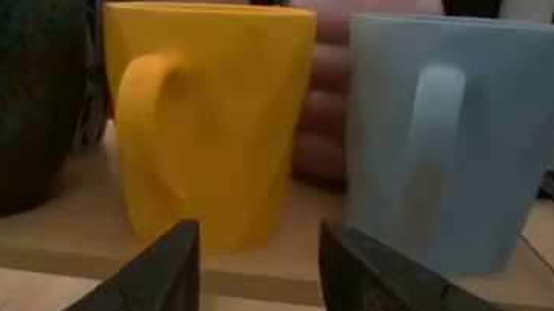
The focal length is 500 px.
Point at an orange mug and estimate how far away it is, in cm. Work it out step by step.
Pixel: (206, 116)
Opposite edges: (200, 222), (211, 4)
Apparent size = √((211 - 200)² + (222 - 4)²) = 218 px
Real size ≈ 8.6 cm
Depth = focal length × real size / apparent size = 500 × 8.6 / 218 = 19.7 cm
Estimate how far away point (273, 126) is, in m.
0.20
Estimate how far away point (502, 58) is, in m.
0.17
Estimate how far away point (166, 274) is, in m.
0.08
